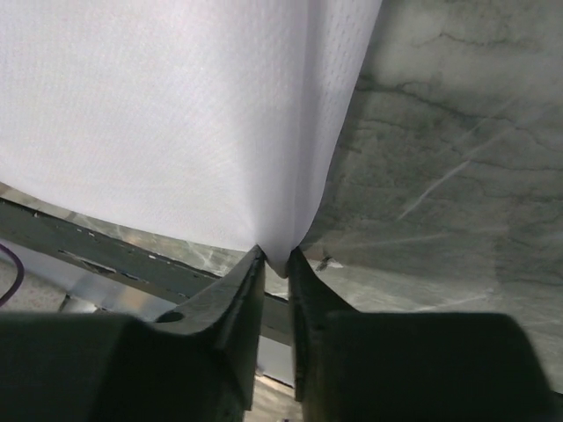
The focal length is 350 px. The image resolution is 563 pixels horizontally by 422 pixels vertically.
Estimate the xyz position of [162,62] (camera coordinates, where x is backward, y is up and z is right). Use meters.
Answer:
(-0.080, 0.034, -0.029)

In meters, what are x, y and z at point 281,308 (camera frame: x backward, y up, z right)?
(-0.230, -0.066, -0.005)

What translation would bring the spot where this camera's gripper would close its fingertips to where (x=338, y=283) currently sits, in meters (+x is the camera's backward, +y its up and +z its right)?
(-0.015, -0.017, 0.029)

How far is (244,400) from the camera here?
0.290 feet

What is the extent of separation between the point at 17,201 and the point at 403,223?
11.11 inches

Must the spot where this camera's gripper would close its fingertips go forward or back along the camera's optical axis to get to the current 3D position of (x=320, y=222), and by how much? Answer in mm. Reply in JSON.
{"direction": "back", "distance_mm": 26}

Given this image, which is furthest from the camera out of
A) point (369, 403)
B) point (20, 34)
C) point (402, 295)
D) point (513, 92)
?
point (402, 295)

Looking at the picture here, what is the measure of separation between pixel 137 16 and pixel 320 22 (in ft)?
0.130

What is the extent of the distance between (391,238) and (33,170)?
0.147 m

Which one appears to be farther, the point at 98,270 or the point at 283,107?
the point at 98,270

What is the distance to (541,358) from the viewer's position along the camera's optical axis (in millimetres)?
152

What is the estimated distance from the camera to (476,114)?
0.222 feet

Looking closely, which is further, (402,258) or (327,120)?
(402,258)

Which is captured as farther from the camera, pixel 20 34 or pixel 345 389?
pixel 20 34

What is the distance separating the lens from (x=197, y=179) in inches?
4.59

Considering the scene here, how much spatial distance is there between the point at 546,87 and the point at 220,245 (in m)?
0.130

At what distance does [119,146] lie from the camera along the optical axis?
0.115 meters

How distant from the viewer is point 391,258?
126mm

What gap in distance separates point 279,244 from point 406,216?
0.169 feet

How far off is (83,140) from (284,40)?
88mm

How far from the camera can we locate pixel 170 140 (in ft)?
0.339

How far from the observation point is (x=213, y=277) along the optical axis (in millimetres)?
234

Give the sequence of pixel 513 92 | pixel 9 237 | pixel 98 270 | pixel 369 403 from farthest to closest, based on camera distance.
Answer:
1. pixel 9 237
2. pixel 98 270
3. pixel 513 92
4. pixel 369 403

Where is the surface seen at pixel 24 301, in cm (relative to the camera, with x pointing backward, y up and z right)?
(-65.6, -17.6, -50.7)

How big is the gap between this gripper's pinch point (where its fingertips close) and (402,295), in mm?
58

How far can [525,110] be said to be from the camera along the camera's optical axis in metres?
0.063

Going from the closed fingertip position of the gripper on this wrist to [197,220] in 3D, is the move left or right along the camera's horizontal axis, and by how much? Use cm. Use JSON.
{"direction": "left", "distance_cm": 3.2}
